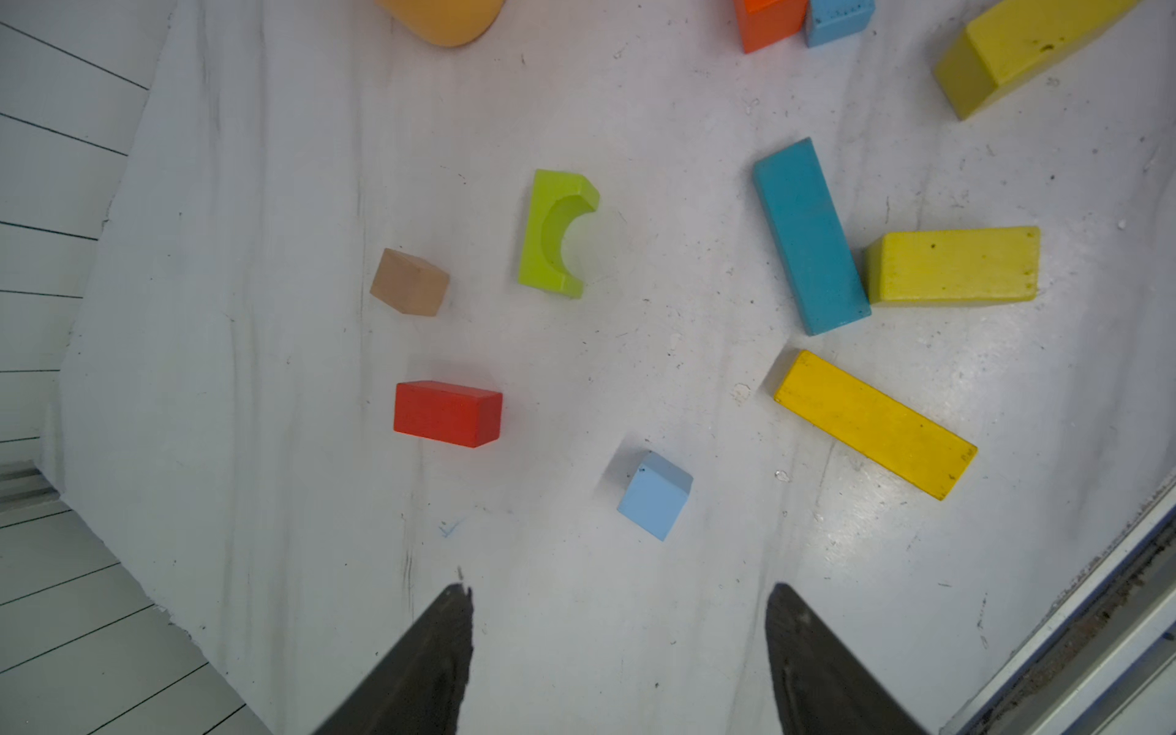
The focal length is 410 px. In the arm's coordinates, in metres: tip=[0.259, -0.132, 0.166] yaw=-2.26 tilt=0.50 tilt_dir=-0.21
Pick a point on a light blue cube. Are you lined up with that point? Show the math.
Light blue cube: pixel (656, 495)
Spot straight below the gripper: (670, 452)
Gap right in the picture ≈ -0.004 m
Gap up in the picture ≈ -0.015 m
Picture right, in the arm's axes = (cos(yaw), sin(yaw)) = (cos(-2.26), sin(-2.26)) = (-0.636, -0.772)
Picture up, in the arm's axes = (-sin(yaw), cos(yaw)) = (0.772, -0.636)
Move = gap right · picture right + gap up · picture up = -0.004 · (-0.636, -0.772) + (-0.015) · (0.772, -0.636) = (-0.009, 0.013) m
New position = tip + move = (0.259, -0.132) + (-0.009, 0.013) = (0.250, -0.119) m
Length of the move = √((-0.009)² + 0.013²) = 0.016 m
Lined up (within 0.02 m)? 0.016 < 0.02, so yes
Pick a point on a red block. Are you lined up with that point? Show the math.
Red block: pixel (447, 413)
Spot straight below the gripper: (670, 452)
Gap right in the picture ≈ -0.129 m
Gap up in the picture ≈ 0.022 m
Picture right, in the arm's axes = (cos(yaw), sin(yaw)) = (cos(-2.26), sin(-2.26)) = (-0.636, -0.772)
Picture up, in the arm's axes = (-sin(yaw), cos(yaw)) = (0.772, -0.636)
Move = gap right · picture right + gap up · picture up = -0.129 · (-0.636, -0.772) + 0.022 · (0.772, -0.636) = (0.099, 0.086) m
New position = tip + move = (0.259, -0.132) + (0.099, 0.086) = (0.358, -0.046) m
Length of the move = √(0.099² + 0.086²) = 0.131 m
Lined up (within 0.02 m)? 0.131 ≥ 0.02, so no
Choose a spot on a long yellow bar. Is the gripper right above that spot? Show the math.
Long yellow bar: pixel (875, 423)
Spot straight below the gripper: (670, 452)
Gap right in the picture ≈ 0.102 m
Gap up in the picture ≈ 0.022 m
Picture right, in the arm's axes = (cos(yaw), sin(yaw)) = (cos(-2.26), sin(-2.26)) = (-0.636, -0.772)
Picture up, in the arm's axes = (-sin(yaw), cos(yaw)) = (0.772, -0.636)
Move = gap right · picture right + gap up · picture up = 0.102 · (-0.636, -0.772) + 0.022 · (0.772, -0.636) = (-0.048, -0.093) m
New position = tip + move = (0.259, -0.132) + (-0.048, -0.093) = (0.211, -0.225) m
Length of the move = √((-0.048)² + (-0.093)²) = 0.105 m
Lined up (within 0.02 m)? 0.105 ≥ 0.02, so no
